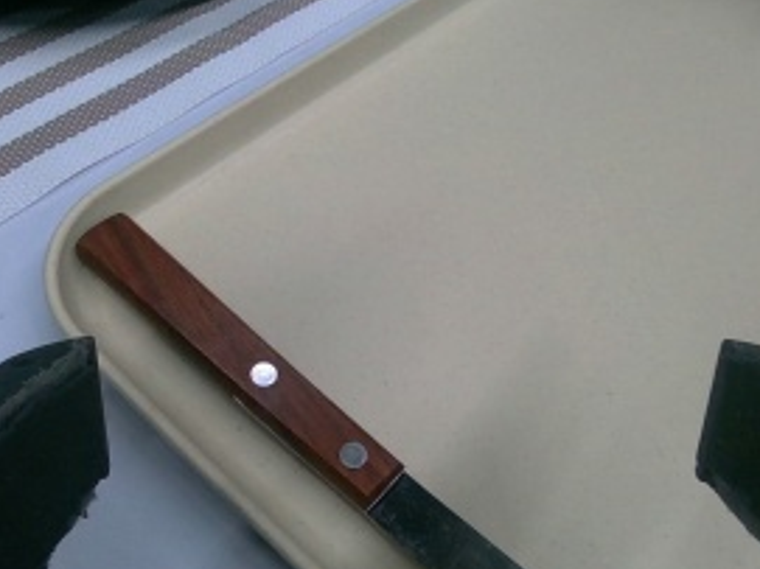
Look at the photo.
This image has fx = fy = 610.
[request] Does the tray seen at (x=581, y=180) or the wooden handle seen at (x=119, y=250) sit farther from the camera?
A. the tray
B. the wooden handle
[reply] A
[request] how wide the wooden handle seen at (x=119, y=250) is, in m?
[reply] 0.012 m
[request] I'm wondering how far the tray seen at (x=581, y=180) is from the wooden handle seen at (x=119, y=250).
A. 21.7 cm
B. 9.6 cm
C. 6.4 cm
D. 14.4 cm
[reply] D
